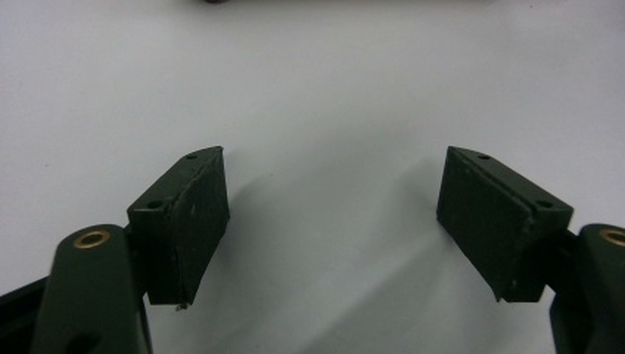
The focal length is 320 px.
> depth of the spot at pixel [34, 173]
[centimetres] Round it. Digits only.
10
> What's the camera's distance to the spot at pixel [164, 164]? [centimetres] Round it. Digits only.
10
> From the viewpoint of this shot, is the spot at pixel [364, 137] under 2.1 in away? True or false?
False.
